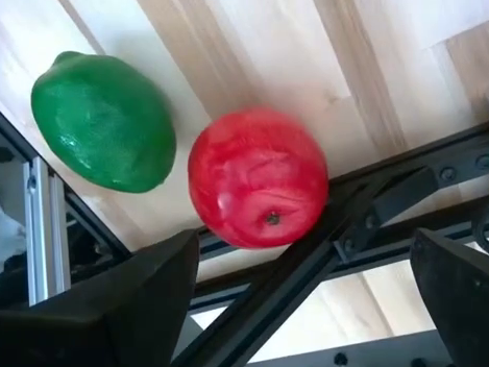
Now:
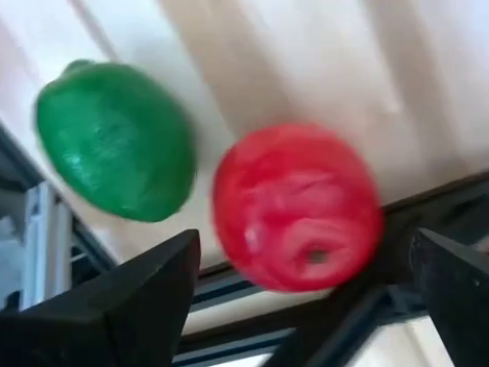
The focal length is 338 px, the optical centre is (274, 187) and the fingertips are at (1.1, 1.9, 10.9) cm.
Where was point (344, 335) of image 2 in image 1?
[289, 289]
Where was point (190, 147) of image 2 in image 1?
[170, 129]
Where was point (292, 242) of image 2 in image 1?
[255, 208]
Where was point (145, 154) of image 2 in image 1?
[131, 137]
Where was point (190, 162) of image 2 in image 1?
[171, 141]
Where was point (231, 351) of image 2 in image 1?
[209, 302]
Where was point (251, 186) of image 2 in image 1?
[221, 163]
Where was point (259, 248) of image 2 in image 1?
[228, 214]
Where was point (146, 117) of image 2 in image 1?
[131, 105]
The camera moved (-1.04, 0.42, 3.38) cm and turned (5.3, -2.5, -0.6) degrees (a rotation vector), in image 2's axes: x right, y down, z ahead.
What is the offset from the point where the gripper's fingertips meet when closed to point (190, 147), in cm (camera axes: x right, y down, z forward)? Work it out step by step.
Same point in image 1: (170, 129)
Lens distortion: small
With the camera's turn undone = (170, 129) rotated by (-5.3, 2.5, 0.6) degrees = (187, 160)
Parallax in y = 160 - 147 = 13 px
Pixels from centre = 160 - 187 = -27 px
Depth = (focal length * move down - pixels from centre * move ahead) / parallax = (338 * 0.42 - (-27) * 3.38) / 13 = (141.96 - (-91.26)) / 13 = 233.22 / 13 = 17.9 cm
Right of the camera = (x - centre x) * depth / focal length = (190 - 274) * 17.9 / 338 = -4.4 cm
Down from the camera = (y - centre y) * depth / focal length = (147 - 187) * 17.9 / 338 = -2.1 cm
Offset = (right, down, depth) - fingertips = (-4.4, -2.1, 17.9) - (1.1, 1.9, 10.9) = (-5.5, -4.0, 7.0) cm
Between the fingers? no
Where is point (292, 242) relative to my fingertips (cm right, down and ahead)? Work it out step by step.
Same point in image 1: (255, 208)
Lens distortion: small
With the camera's turn undone = (255, 208) rotated by (-5.3, 2.5, 0.6) degrees = (269, 239)
Parallax in x = 269 - 292 = -23 px
Pixels from centre = 269 - 274 = -5 px
Depth = (focal length * move right - pixels from centre * move ahead) / parallax = (338 * (-1.04) - (-5) * 3.38) / (-23) = (-351.52 - (-16.9)) / (-23) = -334.62 / (-23) = 14.5 cm
Right of the camera = (x - centre x) * depth / focal length = (292 - 274) * 14.5 / 338 = 0.8 cm
Down from the camera = (y - centre y) * depth / focal length = (242 - 187) * 14.5 / 338 = 2.4 cm
Offset = (right, down, depth) - fingertips = (0.8, 2.4, 14.5) - (1.1, 1.9, 10.9) = (-0.3, 0.5, 3.6) cm
Between the fingers? no
